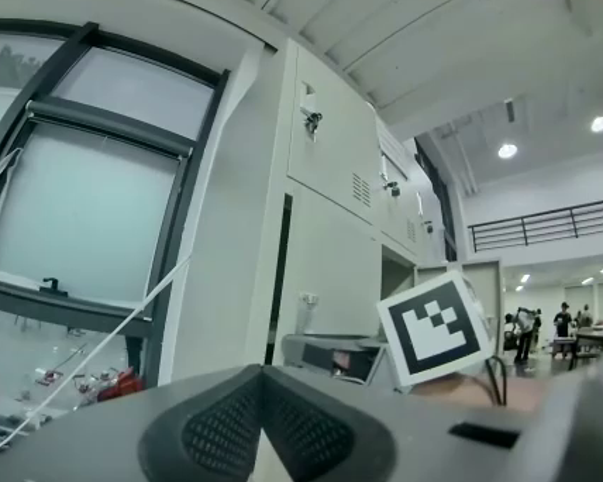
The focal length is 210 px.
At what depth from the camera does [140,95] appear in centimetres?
86.7

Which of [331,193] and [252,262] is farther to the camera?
[331,193]

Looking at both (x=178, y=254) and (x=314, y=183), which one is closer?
(x=314, y=183)

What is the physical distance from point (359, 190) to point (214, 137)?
2.756ft

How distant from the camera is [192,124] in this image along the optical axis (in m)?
1.054

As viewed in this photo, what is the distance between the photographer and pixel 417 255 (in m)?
0.675

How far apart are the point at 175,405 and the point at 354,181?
1.595ft

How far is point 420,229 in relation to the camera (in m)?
0.745

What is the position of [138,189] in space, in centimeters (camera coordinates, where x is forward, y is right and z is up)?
(78.5, -72.1, 25.3)

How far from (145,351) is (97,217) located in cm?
62.1

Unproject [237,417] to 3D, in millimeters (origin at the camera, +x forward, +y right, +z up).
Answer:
(70, -24, -75)

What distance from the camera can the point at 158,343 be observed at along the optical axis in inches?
26.45

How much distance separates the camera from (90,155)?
648 millimetres

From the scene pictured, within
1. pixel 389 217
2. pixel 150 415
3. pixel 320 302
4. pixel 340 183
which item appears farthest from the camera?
pixel 389 217

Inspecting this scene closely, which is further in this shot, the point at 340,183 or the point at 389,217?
the point at 389,217

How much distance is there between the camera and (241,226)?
33.7 centimetres

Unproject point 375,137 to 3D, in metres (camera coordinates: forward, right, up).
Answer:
(0.615, 0.226, 0.308)

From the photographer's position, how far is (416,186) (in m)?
0.800

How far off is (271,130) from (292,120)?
49 mm

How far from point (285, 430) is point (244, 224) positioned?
29.1 centimetres

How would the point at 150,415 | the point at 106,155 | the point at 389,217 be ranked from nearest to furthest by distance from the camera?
the point at 150,415 → the point at 389,217 → the point at 106,155

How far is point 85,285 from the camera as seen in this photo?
0.571 meters

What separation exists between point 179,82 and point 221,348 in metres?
1.536
